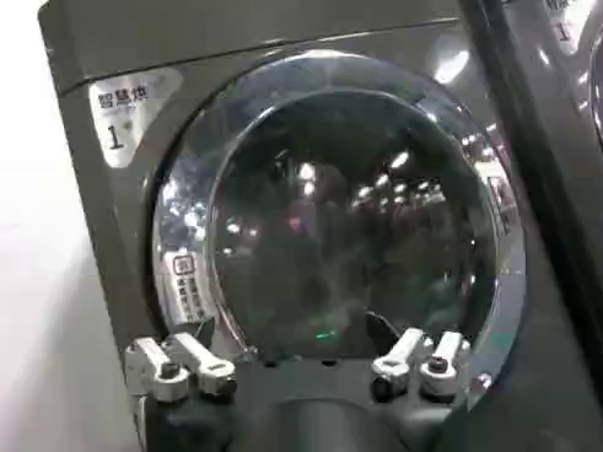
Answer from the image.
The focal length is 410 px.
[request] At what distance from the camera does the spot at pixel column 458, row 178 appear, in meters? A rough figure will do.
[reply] About 0.62 meters
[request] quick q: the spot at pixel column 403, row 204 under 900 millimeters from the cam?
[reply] Yes
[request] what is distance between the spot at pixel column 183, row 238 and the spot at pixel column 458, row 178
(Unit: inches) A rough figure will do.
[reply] About 16 inches
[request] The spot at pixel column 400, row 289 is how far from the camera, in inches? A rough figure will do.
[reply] About 24 inches
